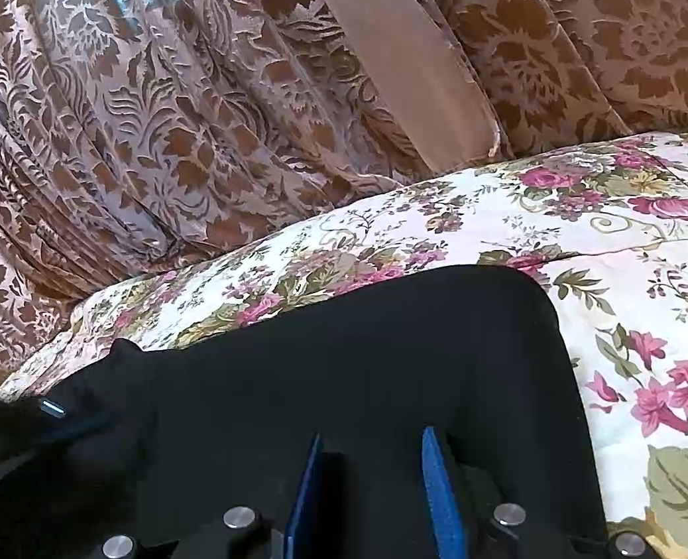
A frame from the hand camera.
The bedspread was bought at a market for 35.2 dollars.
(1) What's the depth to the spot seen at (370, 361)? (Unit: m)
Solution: 0.144 m.
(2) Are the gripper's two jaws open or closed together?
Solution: Open, with a gap between
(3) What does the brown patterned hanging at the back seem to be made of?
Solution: Fabric
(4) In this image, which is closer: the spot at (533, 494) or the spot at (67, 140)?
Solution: The spot at (533, 494).
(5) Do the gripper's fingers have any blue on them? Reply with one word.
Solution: Yes
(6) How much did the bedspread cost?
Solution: 35.2 dollars
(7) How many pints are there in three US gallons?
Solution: There are 24 pints in three US gallons.
